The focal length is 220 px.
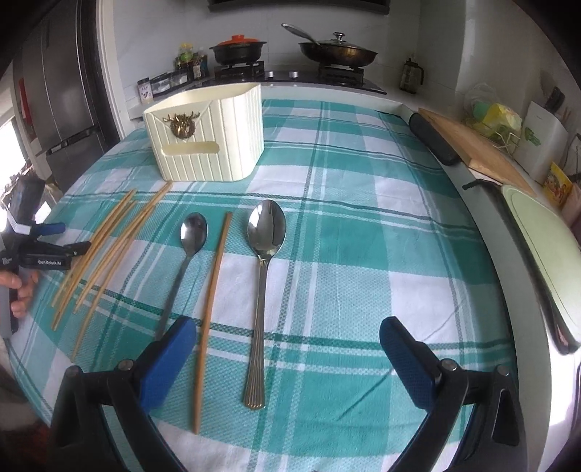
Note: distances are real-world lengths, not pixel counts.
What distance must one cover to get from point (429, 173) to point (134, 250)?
488mm

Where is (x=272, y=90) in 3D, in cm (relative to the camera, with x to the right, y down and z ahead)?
(-4.5, -49.8, 56.2)

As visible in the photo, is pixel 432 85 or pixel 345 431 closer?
pixel 345 431

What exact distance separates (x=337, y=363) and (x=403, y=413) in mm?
74

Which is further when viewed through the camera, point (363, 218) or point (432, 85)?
point (432, 85)

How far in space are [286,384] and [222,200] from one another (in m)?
0.23

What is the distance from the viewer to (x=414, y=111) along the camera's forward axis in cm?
45.2

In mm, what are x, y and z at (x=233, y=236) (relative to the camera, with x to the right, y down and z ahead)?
(-59, -16, 240)

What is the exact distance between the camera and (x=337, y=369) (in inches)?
6.08

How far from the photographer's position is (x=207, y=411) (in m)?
0.13

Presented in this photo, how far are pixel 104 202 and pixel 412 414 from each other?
20.23 inches

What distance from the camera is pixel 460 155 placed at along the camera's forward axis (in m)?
0.27

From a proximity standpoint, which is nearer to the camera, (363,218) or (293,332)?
(293,332)

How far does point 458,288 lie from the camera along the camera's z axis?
0.19m

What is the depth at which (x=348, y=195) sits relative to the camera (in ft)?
0.94

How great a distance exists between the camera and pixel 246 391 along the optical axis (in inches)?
5.64

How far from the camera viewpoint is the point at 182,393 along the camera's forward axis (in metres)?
0.14

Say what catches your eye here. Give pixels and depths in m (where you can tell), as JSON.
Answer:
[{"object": "holder", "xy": [211, 134], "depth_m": 0.245}, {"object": "single chopstick", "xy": [210, 301], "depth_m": 0.187}, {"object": "large spoon", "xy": [263, 272], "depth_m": 0.208}, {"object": "cutting board", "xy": [472, 145]}, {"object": "pale tray", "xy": [545, 247]}, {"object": "small spoon", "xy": [194, 234], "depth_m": 0.223}]
